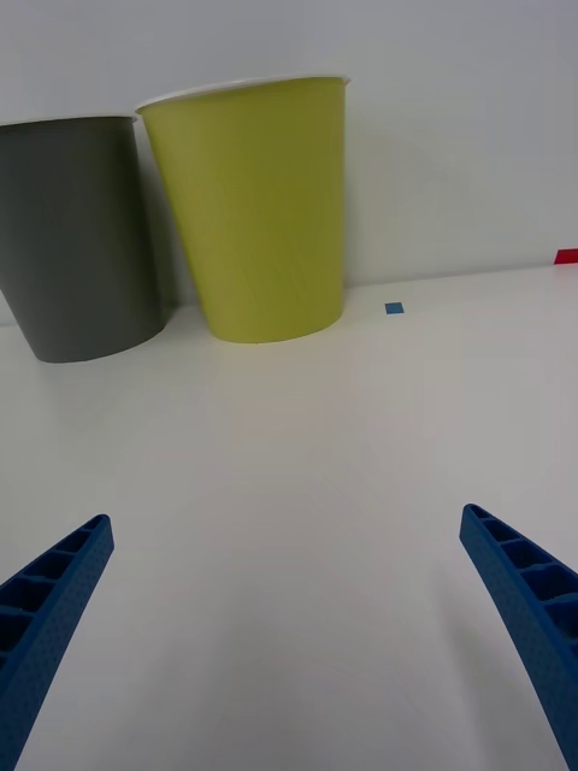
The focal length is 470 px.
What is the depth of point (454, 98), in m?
0.526
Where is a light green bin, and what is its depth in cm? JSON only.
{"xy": [258, 206], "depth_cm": 42.1}
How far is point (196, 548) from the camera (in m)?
0.245
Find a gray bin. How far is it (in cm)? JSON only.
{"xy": [78, 254], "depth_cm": 46.3}
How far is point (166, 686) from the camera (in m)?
0.182
